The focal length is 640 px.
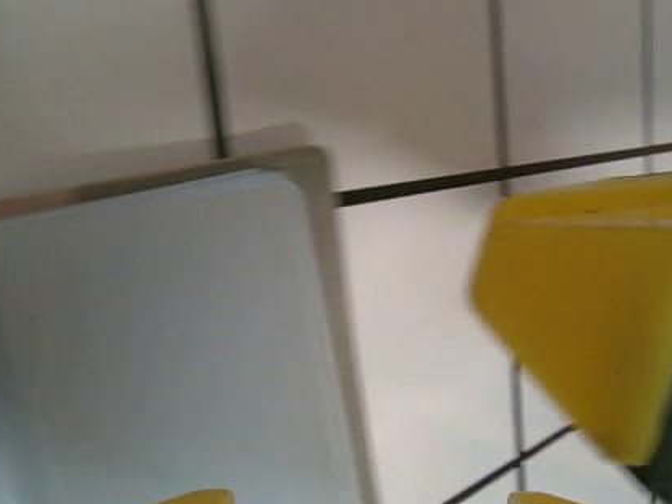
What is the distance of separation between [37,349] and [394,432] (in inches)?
3.98

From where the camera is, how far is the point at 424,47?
0.586 ft

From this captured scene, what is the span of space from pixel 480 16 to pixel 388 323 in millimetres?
96

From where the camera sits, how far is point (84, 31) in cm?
12.3

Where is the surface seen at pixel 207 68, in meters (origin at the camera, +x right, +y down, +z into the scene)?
(-0.027, -0.039, 0.139)

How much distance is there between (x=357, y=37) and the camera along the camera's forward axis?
164 mm

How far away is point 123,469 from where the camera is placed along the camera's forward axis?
4.84 inches

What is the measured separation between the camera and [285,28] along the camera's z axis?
150 mm

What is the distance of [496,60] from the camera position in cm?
19.9

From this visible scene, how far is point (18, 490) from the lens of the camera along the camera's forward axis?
111 mm

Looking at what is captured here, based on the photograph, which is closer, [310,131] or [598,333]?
[598,333]

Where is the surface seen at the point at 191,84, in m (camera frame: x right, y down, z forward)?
(-0.030, -0.035, 0.137)

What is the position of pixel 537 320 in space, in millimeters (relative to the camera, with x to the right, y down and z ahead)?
(30, 10, 93)

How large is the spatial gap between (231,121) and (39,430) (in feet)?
0.240

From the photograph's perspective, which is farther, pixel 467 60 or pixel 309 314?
pixel 467 60

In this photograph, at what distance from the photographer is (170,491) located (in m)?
0.129

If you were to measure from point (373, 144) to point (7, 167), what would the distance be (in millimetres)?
87

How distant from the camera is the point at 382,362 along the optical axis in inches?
6.86

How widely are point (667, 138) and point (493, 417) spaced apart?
155 millimetres

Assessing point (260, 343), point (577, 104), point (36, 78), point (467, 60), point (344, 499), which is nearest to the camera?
point (36, 78)

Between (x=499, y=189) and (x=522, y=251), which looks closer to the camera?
(x=522, y=251)

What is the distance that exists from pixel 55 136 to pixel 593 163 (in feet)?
0.620

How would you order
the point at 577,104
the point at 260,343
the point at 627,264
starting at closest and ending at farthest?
1. the point at 627,264
2. the point at 260,343
3. the point at 577,104
